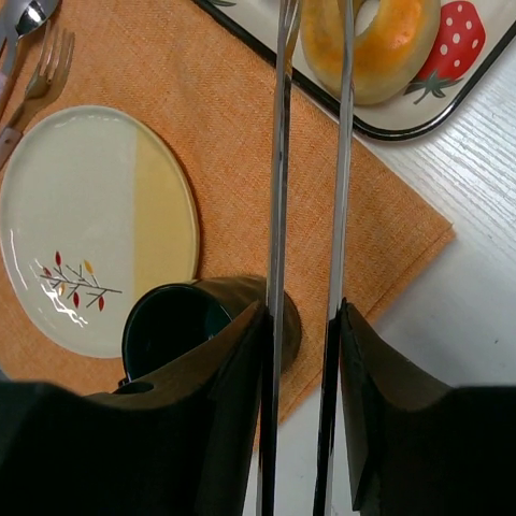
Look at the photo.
Estimate how far from the lens the sugared bun at [393, 47] is. Measure in centimeters. No need to be exact. Just the number. Answer: 24
Is it the cutlery at [49, 75] or the plate at [98, 217] that's closer to the gripper fingers? Answer: plate
From the wrist camera, does the sugared bun at [393, 47] show up left or right of the gripper? Answer: right
